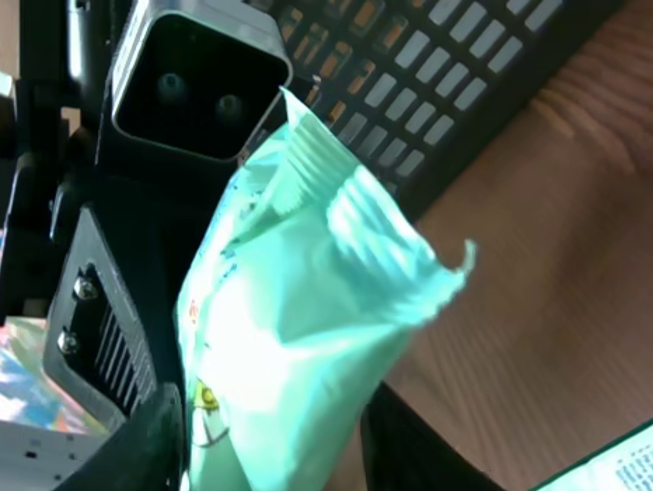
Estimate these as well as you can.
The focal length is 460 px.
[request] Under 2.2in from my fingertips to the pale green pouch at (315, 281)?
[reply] Yes.
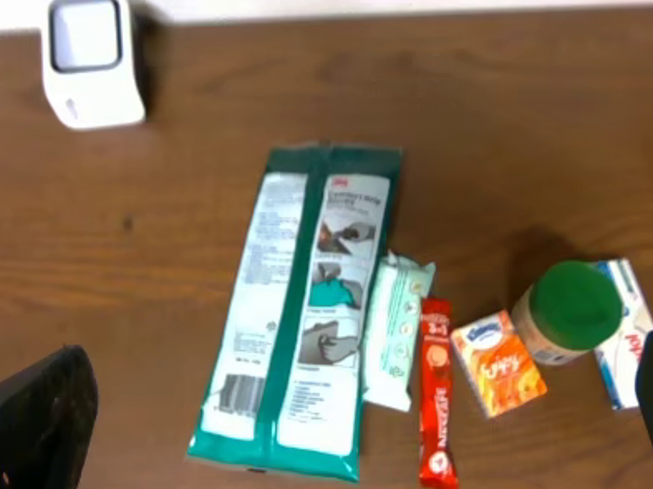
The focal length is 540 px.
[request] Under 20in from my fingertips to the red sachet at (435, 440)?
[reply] Yes.
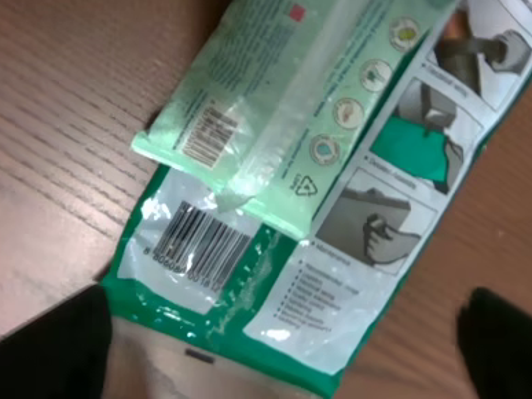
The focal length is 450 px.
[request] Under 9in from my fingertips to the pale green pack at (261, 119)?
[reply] Yes.
